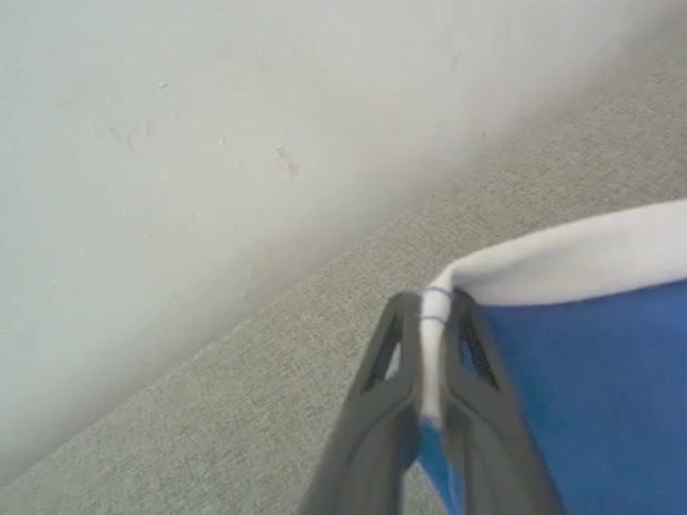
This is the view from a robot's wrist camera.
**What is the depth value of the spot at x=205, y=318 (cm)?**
32.9 cm

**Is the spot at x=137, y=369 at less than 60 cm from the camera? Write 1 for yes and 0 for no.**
1

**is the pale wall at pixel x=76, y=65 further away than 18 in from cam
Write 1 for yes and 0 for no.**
0

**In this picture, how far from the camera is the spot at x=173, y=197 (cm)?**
26.9 cm

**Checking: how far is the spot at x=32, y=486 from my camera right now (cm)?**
22.2 cm

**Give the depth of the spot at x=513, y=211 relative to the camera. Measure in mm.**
229 mm

